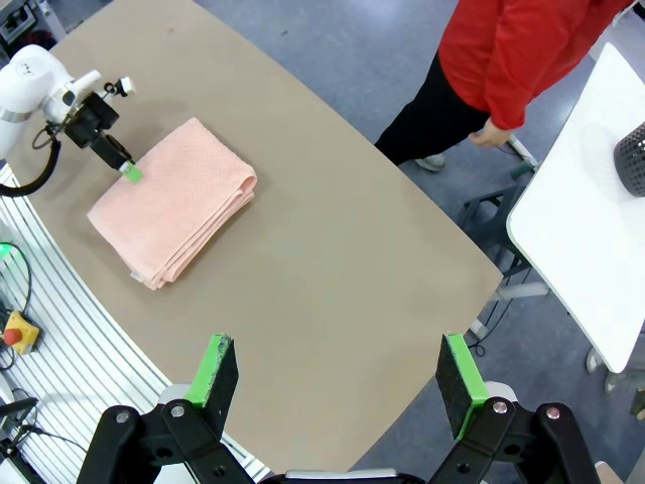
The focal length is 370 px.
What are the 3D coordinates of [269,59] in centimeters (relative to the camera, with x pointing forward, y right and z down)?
(73.5, -12.0, -41.9)

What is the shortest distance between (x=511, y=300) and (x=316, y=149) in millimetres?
1467

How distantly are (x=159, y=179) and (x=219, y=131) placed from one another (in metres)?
0.165

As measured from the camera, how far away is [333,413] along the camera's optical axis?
2.046 feet

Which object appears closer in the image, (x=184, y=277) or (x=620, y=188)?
(x=184, y=277)

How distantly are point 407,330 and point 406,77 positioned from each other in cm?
161.5

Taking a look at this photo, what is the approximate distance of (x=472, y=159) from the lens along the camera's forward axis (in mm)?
1825

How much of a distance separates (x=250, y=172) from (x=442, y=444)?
5.275 ft

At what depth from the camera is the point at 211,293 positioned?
63.1 cm

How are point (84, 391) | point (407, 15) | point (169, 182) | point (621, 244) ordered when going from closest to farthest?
point (169, 182)
point (84, 391)
point (621, 244)
point (407, 15)

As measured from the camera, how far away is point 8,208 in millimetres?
715

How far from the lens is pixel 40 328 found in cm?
68.5

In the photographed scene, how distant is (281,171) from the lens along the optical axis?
2.267 feet

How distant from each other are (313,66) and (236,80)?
3.930 feet

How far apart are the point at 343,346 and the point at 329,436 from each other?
6.82 inches

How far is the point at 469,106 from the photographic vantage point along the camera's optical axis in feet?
2.660

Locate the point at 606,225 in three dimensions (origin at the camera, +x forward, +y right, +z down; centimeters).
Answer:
(81.1, 79.6, -6.5)

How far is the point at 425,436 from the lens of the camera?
155.3 cm

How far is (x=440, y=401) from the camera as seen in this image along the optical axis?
1.596m

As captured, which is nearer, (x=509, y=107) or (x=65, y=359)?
(x=509, y=107)

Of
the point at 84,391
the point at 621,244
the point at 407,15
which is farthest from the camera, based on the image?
the point at 407,15

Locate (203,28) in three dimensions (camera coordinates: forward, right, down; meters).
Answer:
(0.727, -0.286, -0.521)

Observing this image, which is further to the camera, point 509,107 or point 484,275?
point 484,275
